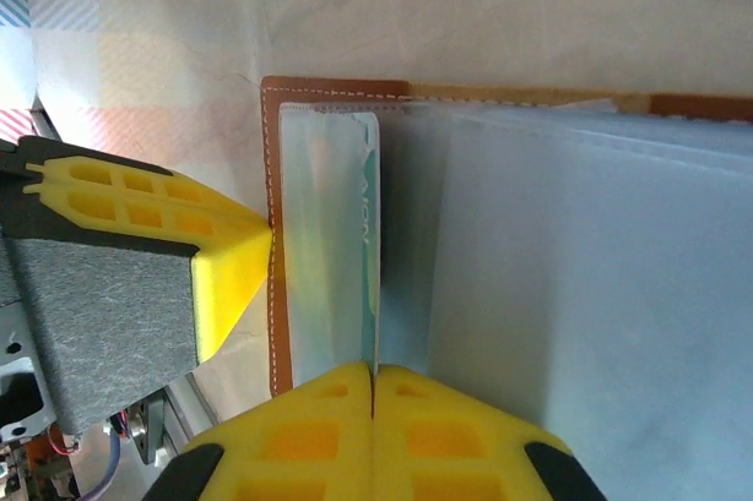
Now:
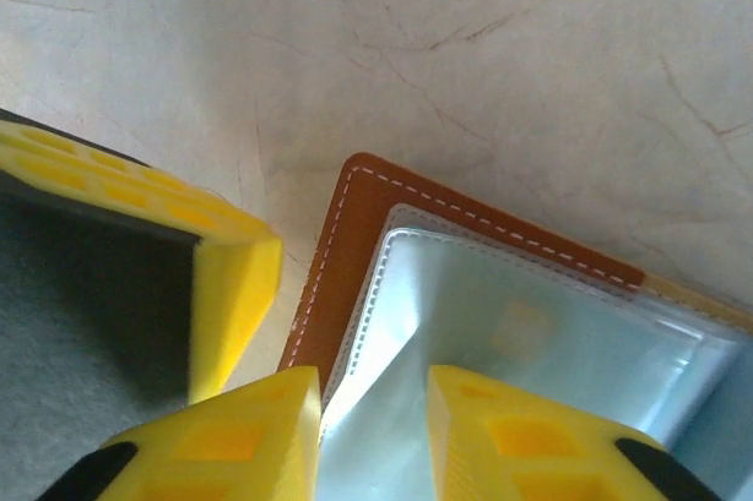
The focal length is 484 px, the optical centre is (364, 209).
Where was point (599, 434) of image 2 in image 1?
on the gripper
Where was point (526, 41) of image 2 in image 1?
out of view
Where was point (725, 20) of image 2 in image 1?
out of view
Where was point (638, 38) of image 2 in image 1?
out of view
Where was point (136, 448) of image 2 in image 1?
on the gripper
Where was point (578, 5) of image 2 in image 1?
out of view
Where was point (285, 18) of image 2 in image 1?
out of view
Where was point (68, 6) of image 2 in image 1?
out of view
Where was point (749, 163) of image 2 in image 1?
out of view
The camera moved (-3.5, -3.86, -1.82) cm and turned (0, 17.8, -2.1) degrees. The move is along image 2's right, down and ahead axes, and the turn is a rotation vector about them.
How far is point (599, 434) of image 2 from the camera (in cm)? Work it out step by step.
Match in image 1: it moves with the camera, so can't triangulate
Estimated depth: about 6.4 cm
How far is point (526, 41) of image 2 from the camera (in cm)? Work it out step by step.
Match in image 1: out of view, so can't triangulate
Estimated depth: about 9.5 cm
